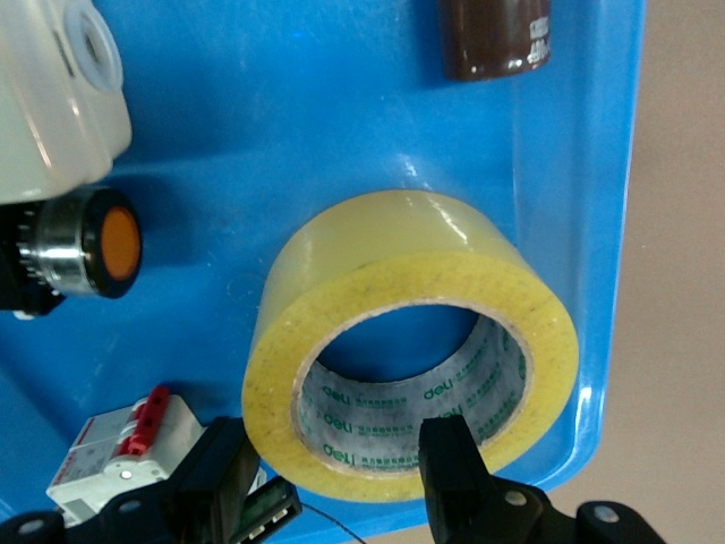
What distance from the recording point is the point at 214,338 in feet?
0.559

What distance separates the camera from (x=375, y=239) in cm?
11.9

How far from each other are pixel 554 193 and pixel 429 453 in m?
0.094

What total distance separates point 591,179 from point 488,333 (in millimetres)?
67

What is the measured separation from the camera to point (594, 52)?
0.118m

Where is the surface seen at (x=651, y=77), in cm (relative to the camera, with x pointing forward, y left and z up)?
(13.8, -9.1, 6.3)

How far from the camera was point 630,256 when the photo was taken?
0.173m

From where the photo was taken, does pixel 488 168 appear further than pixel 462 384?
No

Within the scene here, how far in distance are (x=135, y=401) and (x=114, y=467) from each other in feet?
0.104

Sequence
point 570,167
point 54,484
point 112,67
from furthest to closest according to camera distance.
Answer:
point 54,484, point 570,167, point 112,67

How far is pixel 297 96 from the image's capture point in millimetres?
129

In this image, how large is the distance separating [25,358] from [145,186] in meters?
0.090

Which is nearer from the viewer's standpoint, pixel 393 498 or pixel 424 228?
pixel 424 228

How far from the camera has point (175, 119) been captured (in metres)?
0.128

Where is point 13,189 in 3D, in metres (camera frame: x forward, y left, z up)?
(0.086, 0.070, 0.017)

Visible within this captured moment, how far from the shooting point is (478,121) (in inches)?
5.45

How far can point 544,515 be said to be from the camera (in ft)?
0.341

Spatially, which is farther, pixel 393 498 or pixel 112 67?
pixel 393 498

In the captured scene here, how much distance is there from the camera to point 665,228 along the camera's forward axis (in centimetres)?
16.8

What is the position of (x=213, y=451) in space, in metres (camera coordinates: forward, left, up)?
(0.132, 0.046, -0.053)

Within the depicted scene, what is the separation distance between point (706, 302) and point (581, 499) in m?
0.144

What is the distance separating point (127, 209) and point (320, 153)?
61 mm

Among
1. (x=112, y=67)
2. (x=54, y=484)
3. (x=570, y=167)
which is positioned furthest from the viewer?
(x=54, y=484)
